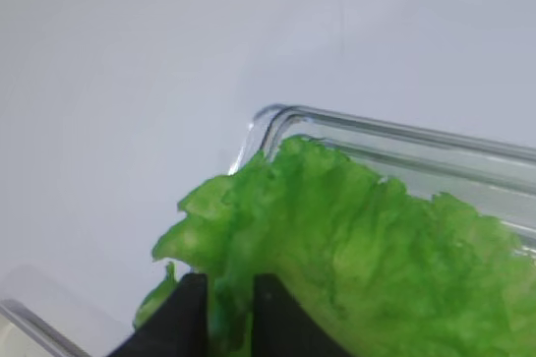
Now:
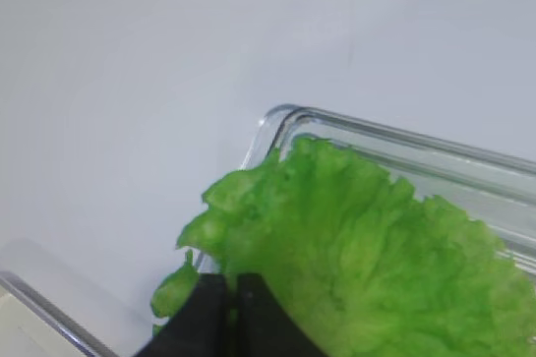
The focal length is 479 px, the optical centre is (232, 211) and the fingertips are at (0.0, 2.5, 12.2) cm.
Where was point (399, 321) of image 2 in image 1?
[407, 327]
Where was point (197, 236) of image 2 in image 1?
[175, 246]
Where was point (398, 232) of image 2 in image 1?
[401, 233]
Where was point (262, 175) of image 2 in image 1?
[246, 179]
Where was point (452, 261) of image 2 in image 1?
[462, 261]
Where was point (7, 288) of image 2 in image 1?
[9, 318]
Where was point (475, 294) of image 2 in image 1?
[488, 296]
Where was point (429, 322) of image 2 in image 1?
[438, 327]
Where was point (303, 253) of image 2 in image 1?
[293, 256]
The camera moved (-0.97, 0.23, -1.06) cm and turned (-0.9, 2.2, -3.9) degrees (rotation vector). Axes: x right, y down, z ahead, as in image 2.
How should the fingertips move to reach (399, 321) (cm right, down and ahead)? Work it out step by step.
Match in image 1: (407, 327)
Lens distortion: small
Corrected for the turn = (407, 327) rotated by (0.9, -2.2, 3.9) degrees = (378, 328)
Shift in x = 378 - 399 = -21 px
Pixels from centre = 378 - 232 = 146 px
Depth = (focal length * move right - pixels from centre * move ahead) / shift = (479 * (-0.97) - 146 * (-1.06)) / (-21) = (-464.63 - (-154.76)) / (-21) = -309.87 / (-21) = 14.8 cm
Right of the camera = (x - centre x) * depth / focal length = (399 - 232) * 14.8 / 479 = 5.2 cm
Down from the camera = (y - centre y) * depth / focal length = (321 - 211) * 14.8 / 479 = 3.4 cm
From the fingertips = (right, down, depth) - fingertips = (5.2, 3.4, 14.8) - (0.0, 2.5, 12.2) = (5.2, 0.9, 2.6) cm
Between the fingers? no
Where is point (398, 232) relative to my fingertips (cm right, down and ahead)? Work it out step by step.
Match in image 1: (401, 233)
Lens distortion: small
Corrected for the turn = (401, 233) rotated by (0.9, -2.2, 3.9) degrees = (379, 236)
Shift in x = 379 - 398 = -19 px
Pixels from centre = 379 - 232 = 147 px
Depth = (focal length * move right - pixels from centre * move ahead) / shift = (479 * (-0.97) - 147 * (-1.06)) / (-19) = (-464.63 - (-155.82)) / (-19) = -308.81 / (-19) = 16.3 cm
Right of the camera = (x - centre x) * depth / focal length = (398 - 232) * 16.3 / 479 = 5.6 cm
Down from the camera = (y - centre y) * depth / focal length = (232 - 211) * 16.3 / 479 = 0.7 cm
From the fingertips = (right, down, depth) - fingertips = (5.6, 0.7, 16.3) - (0.0, 2.5, 12.2) = (5.6, -1.8, 4.1) cm
Between the fingers? no
